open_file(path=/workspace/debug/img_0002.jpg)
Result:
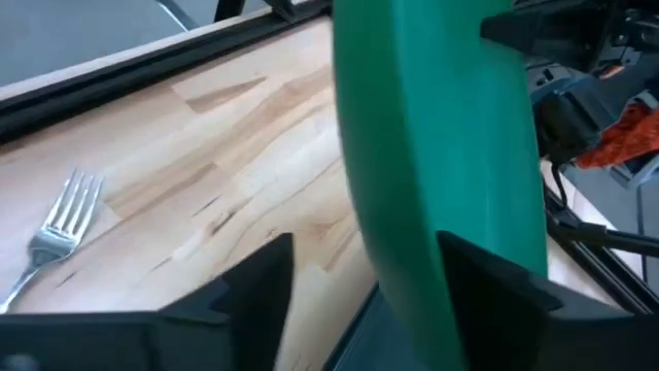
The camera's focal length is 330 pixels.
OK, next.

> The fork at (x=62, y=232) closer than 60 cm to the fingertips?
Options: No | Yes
Yes
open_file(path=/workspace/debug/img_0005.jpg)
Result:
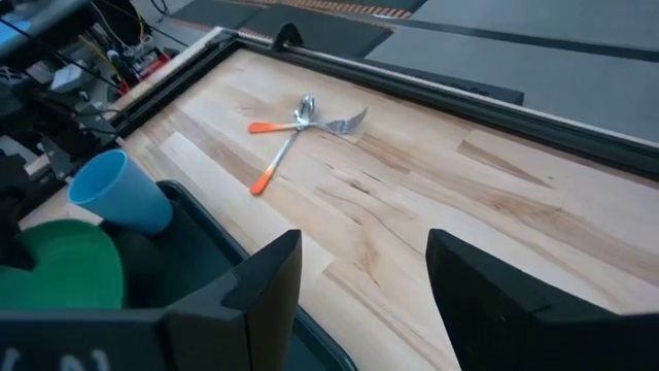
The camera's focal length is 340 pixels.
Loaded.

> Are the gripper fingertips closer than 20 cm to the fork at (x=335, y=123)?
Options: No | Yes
No
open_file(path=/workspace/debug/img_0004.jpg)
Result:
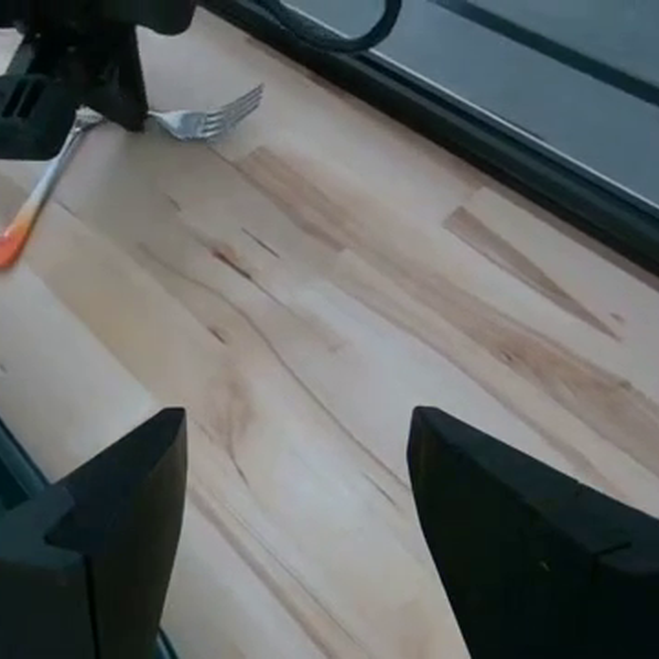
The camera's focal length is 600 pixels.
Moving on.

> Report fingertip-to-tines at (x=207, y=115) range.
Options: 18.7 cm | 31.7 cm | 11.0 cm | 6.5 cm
31.7 cm
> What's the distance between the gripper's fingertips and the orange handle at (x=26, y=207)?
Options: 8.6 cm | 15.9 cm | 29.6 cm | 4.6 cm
29.6 cm
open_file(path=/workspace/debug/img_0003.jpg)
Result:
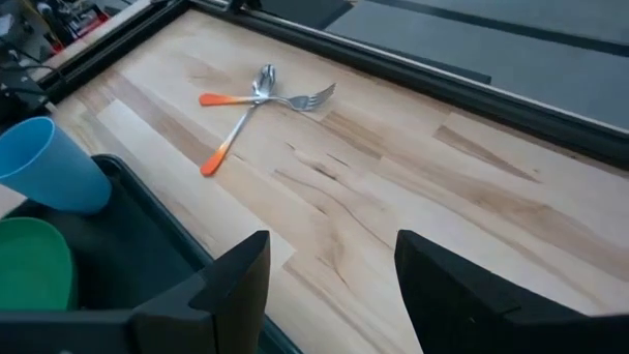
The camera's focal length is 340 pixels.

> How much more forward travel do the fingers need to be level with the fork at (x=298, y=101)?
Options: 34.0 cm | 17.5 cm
34.0 cm
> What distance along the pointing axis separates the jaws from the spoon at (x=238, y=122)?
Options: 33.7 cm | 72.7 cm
33.7 cm
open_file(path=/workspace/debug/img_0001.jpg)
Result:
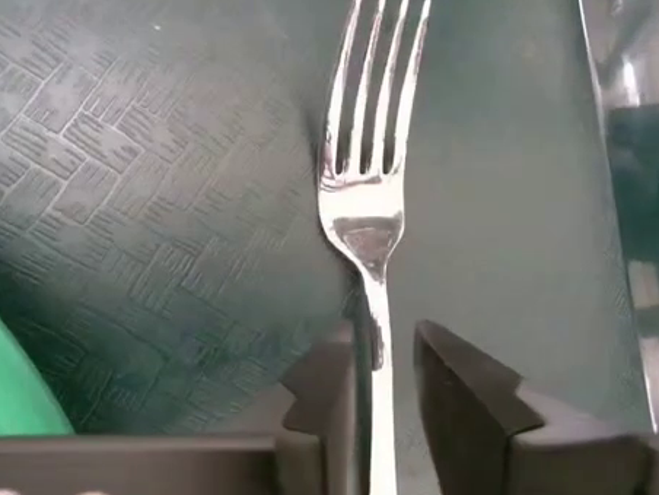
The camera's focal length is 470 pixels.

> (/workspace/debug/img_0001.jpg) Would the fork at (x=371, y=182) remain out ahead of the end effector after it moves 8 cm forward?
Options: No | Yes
No
